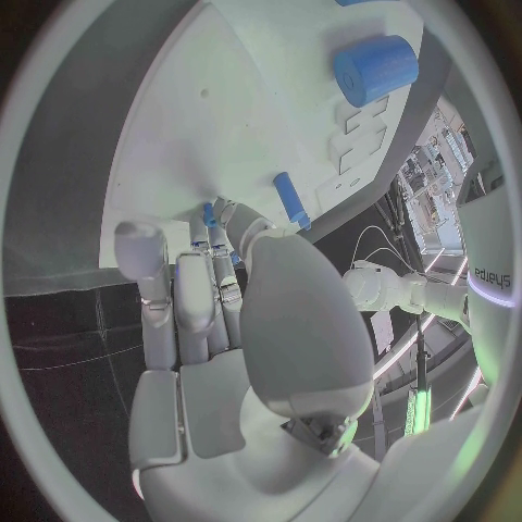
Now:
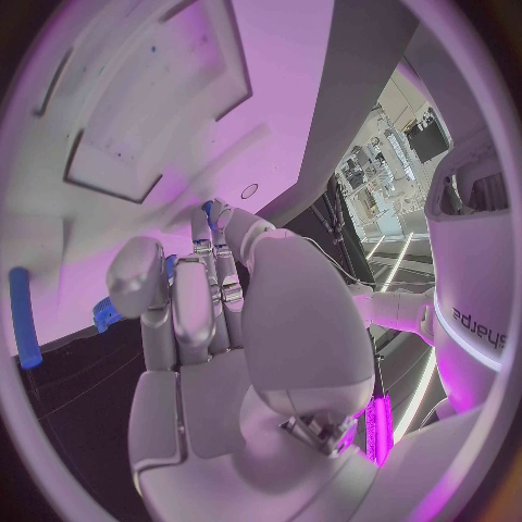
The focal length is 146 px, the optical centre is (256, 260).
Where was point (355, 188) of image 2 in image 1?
[415, 191]
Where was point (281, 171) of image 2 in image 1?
[368, 172]
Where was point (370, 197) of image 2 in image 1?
[431, 202]
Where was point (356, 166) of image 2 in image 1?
[416, 167]
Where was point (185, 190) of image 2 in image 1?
[337, 175]
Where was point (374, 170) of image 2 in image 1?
[434, 172]
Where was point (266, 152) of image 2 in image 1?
[367, 163]
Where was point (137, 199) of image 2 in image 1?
[340, 173]
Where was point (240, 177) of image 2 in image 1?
[354, 174]
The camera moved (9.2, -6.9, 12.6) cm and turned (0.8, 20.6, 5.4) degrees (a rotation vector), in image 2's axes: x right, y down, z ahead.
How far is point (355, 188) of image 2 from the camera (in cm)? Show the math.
Same point in image 1: (415, 191)
Lens distortion: too large to triangulate
Estimated depth ≈ 295.9 cm
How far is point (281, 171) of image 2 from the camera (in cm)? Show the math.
Same point in image 1: (368, 172)
Lens distortion: too large to triangulate
Estimated depth ≈ 17.0 cm
